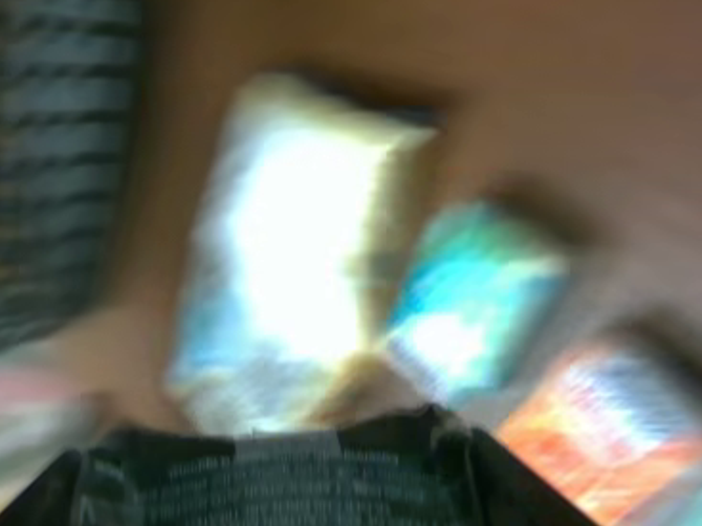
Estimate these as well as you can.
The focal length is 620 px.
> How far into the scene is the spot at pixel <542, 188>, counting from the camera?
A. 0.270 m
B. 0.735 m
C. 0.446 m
A
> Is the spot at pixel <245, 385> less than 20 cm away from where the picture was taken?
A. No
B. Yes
A
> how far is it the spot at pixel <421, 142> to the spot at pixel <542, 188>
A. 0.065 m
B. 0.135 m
A
